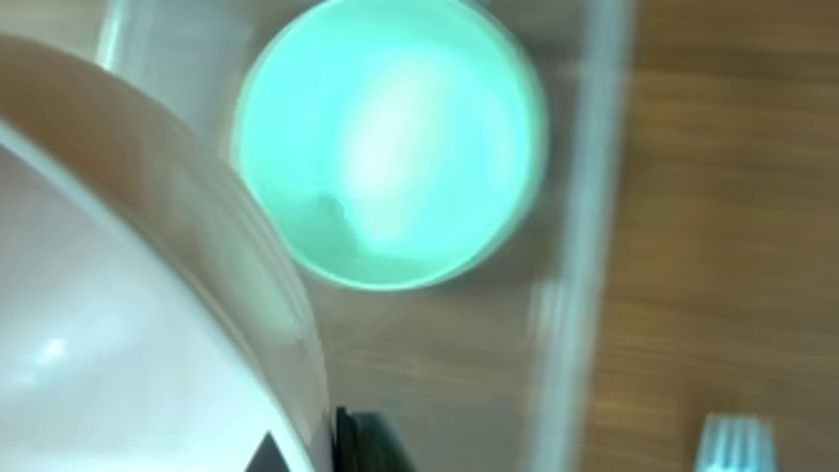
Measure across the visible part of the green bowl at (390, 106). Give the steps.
Actual size ≈ 12.9 cm
Edges: (311, 9), (479, 260)
Apparent size = sqrt((479 - 311)^2 + (260 - 9)^2) = 302 px
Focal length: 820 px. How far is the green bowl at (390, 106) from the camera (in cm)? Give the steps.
Distance from the camera = focal length * actual size / apparent size = 820 * 12.9 / 302 = 35.0 cm
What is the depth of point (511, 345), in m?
0.351
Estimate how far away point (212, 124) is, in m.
0.396
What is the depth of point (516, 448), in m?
0.345
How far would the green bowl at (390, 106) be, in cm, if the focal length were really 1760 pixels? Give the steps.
Distance from the camera = focal length * actual size / apparent size = 1760 * 12.9 / 302 = 75.2 cm
